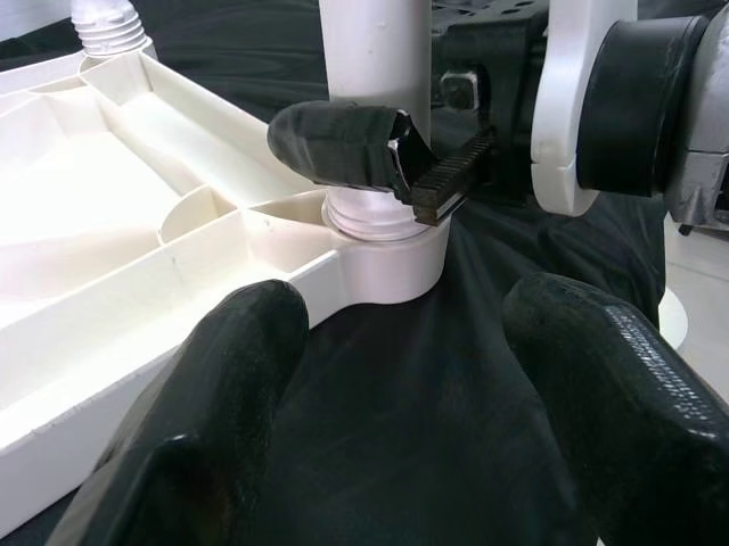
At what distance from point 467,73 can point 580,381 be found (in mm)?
98

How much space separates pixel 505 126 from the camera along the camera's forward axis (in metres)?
0.132

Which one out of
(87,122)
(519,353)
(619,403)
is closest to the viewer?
(619,403)

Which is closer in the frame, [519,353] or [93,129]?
[519,353]

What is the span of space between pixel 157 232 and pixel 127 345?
4.9 centimetres

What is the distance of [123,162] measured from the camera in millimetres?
291

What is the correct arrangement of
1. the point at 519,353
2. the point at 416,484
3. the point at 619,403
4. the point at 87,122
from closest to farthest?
the point at 619,403, the point at 519,353, the point at 416,484, the point at 87,122

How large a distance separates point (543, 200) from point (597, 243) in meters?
0.104

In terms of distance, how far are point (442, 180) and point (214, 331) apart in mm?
81

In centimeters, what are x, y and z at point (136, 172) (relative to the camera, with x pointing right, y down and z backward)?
(-14.3, -6.1, -28.2)

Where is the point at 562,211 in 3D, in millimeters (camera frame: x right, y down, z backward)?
(57, -18, -136)

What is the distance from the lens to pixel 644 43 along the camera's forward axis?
11.2cm

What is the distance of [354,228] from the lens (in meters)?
0.180

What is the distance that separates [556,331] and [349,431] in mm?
101

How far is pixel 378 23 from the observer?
0.134 metres

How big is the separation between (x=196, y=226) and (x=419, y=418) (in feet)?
0.438

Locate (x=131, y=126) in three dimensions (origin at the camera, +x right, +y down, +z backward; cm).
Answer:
(-15.3, -9.4, -29.6)

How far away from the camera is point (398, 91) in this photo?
0.147 meters

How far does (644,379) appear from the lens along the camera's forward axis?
60 millimetres

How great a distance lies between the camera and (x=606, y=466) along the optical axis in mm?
65

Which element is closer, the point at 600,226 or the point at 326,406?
the point at 326,406

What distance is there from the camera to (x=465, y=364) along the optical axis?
177 millimetres

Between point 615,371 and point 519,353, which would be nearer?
point 615,371
